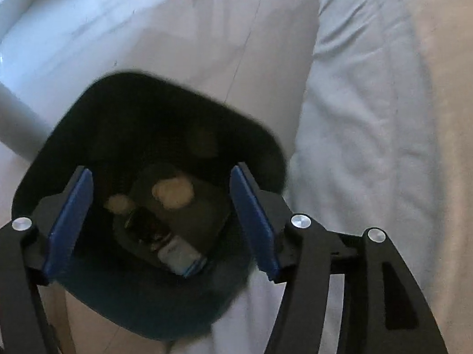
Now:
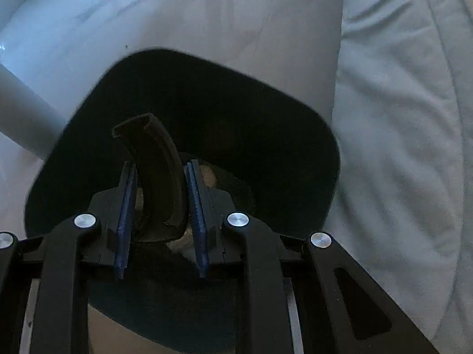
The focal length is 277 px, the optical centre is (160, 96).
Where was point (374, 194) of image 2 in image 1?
[316, 204]
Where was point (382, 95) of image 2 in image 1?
[334, 113]
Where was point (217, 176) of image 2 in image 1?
[194, 185]
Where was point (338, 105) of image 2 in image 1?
[301, 122]
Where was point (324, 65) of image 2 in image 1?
[304, 83]
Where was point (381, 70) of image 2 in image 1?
[336, 89]
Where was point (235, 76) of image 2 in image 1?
[196, 96]
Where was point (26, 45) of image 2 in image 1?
[22, 58]
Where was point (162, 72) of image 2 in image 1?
[135, 90]
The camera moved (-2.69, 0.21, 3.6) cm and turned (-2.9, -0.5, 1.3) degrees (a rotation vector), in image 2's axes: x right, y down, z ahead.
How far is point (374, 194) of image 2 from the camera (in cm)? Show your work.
In image 1: (316, 204)
Lens distortion: too large to triangulate
Depth ≈ 13.8 cm
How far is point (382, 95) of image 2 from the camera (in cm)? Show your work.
In image 1: (334, 113)
Lens distortion: too large to triangulate
Depth ≈ 17.4 cm
